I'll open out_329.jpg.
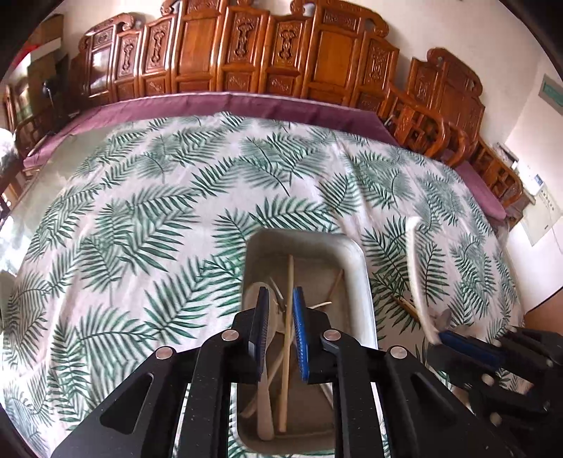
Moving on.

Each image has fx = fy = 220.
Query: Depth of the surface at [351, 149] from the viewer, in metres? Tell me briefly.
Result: 0.450 meters from the camera.
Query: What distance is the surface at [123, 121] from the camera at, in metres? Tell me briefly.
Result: 0.648 meters.
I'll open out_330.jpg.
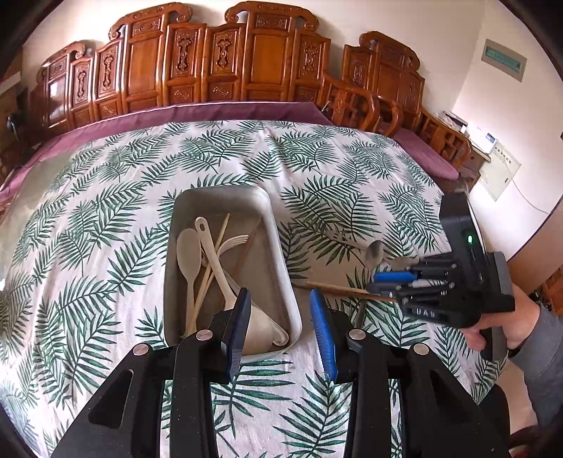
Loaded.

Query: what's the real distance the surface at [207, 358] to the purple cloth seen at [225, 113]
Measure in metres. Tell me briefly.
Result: The distance is about 1.017 meters.
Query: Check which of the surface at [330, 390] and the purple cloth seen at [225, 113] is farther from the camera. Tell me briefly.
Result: The purple cloth seen at [225, 113] lies farther out.
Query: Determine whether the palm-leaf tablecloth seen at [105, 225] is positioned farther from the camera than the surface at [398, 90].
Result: no
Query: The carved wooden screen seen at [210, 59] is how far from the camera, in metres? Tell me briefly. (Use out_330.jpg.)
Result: Close to 0.804 meters.
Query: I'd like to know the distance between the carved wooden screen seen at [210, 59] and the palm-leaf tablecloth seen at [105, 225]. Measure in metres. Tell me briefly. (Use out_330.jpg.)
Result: I get 1.078 meters.
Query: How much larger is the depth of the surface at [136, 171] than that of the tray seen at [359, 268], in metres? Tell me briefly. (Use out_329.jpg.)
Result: Roughly 0.100 meters.
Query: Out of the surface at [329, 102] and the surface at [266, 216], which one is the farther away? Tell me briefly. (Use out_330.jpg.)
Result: The surface at [329, 102] is the farther one.
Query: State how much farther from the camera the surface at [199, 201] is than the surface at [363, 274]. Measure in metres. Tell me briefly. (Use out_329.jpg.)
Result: The gap is 0.089 meters.
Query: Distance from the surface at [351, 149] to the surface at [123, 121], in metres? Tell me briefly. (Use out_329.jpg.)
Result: I get 0.921 meters.
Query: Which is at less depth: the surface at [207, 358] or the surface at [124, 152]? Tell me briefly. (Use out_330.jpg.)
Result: The surface at [207, 358] sits closer.
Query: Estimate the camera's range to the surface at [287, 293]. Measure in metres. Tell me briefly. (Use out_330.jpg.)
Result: The surface at [287, 293] sits about 0.218 meters away.
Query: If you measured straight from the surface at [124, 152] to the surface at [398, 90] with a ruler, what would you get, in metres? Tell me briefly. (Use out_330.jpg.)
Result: Approximately 1.595 meters.
